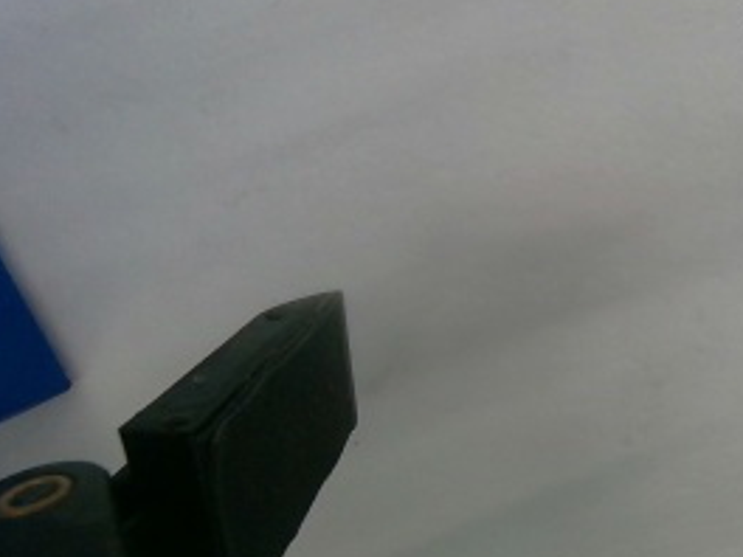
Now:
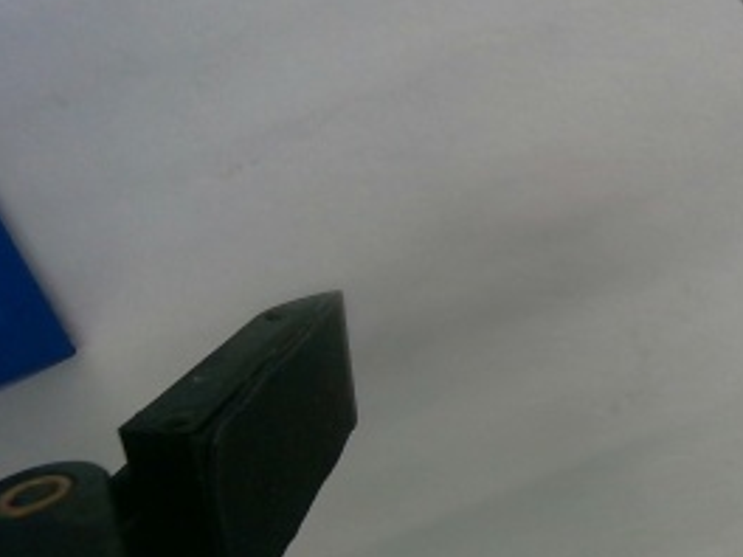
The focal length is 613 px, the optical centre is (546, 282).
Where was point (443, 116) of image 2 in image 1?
[454, 144]
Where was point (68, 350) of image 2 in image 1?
[63, 383]
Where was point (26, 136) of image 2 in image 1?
[24, 162]
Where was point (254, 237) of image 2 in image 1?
[259, 266]
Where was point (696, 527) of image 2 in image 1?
out of view
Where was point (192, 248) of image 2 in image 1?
[195, 278]
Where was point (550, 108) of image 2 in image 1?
[562, 136]
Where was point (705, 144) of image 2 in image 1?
[718, 173]
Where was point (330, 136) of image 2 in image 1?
[339, 163]
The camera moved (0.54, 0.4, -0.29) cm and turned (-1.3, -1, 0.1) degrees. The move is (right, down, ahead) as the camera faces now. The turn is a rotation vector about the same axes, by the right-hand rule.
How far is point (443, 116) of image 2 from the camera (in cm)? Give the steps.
Match in image 1: (454, 144)
Lens distortion: small
Corrected for the turn = (454, 144) rotated by (1.3, 1, -0.1) degrees = (464, 130)
Parallax in x = 464 - 443 = 21 px
Pixels from centre = 464 - 546 = -82 px
Depth = (focal length * move right - pixels from centre * move ahead) / parallax = (613 * 0.54 - (-82) * (-0.29)) / 21 = (331.02 - 23.78) / 21 = 307.24 / 21 = 14.6 cm
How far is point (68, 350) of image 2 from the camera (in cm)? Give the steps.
Match in image 1: (63, 383)
Lens distortion: small
Corrected for the turn = (63, 383) rotated by (1.3, 1, -0.1) degrees = (82, 368)
Parallax in y = 368 - 350 = 18 px
Pixels from centre = 368 - 282 = 86 px
Depth = (focal length * move down - pixels from centre * move ahead) / parallax = (613 * 0.4 - 86 * (-0.29)) / 18 = (245.2 - (-24.94)) / 18 = 270.14 / 18 = 15.0 cm
